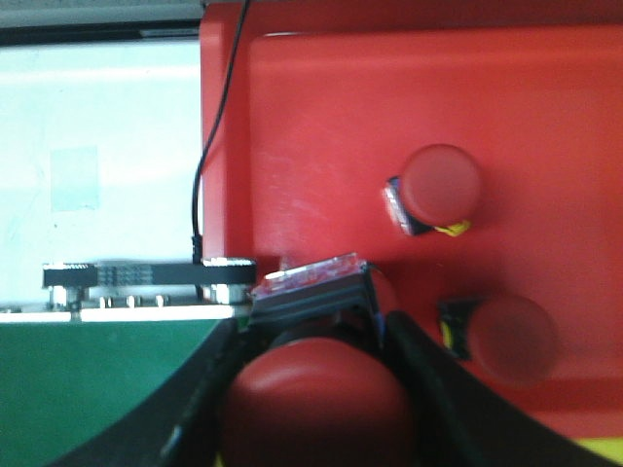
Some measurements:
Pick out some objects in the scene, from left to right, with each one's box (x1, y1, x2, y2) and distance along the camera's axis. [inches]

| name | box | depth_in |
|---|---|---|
| black metal bar | [0, 19, 200, 47] | 12.3 |
| red plastic tray | [201, 1, 623, 438] | 11.8 |

